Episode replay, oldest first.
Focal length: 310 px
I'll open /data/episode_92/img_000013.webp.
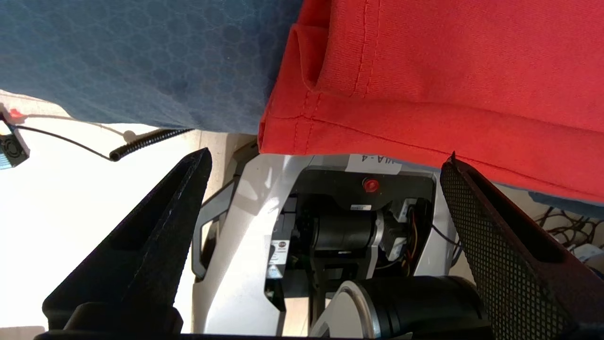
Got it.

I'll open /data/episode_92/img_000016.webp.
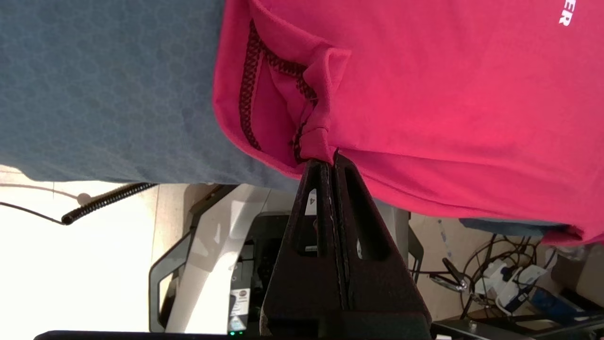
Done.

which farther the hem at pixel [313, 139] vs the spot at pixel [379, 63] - The spot at pixel [379, 63].
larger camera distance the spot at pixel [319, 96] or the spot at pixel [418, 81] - The spot at pixel [418, 81].
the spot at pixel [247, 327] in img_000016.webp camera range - 64.1 cm.
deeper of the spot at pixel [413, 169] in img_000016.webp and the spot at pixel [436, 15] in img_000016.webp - The spot at pixel [413, 169] in img_000016.webp.
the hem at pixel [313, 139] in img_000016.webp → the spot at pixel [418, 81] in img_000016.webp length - 8.8 cm.
